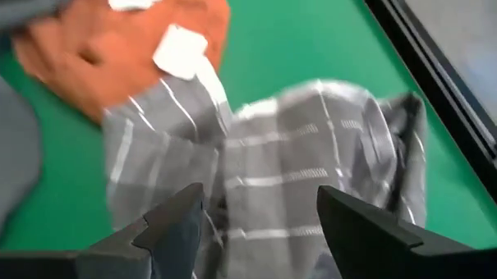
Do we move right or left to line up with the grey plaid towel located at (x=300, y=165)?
right

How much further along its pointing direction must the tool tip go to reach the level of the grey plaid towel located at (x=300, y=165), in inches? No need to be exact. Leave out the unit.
2

